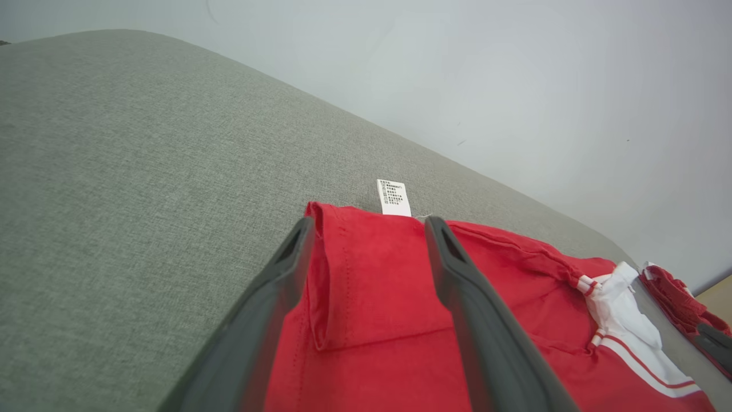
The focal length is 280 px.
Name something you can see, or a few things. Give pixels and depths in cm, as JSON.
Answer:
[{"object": "red cloth", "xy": [371, 286], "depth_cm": 17.2}]

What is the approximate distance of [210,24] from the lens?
0.467 meters

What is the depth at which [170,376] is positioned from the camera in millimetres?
116

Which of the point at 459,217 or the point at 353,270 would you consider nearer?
the point at 353,270

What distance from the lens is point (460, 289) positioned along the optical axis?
7.6cm

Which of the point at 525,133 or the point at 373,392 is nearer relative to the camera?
the point at 373,392

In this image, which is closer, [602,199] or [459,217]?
[459,217]

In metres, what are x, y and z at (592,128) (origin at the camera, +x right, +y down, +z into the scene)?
(0.516, -0.210, 0.598)

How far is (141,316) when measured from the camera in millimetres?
123

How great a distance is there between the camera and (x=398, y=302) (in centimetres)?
17.5

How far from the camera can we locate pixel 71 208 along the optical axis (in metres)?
0.135

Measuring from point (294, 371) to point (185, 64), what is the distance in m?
0.327

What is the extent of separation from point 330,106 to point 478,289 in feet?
1.198

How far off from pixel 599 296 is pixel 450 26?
0.483 meters

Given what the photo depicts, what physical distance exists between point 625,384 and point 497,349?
25.7 cm

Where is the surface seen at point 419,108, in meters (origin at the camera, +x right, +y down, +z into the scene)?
(0.115, -0.234, 0.570)

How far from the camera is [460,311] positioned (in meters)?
0.076

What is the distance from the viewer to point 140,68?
24.6cm
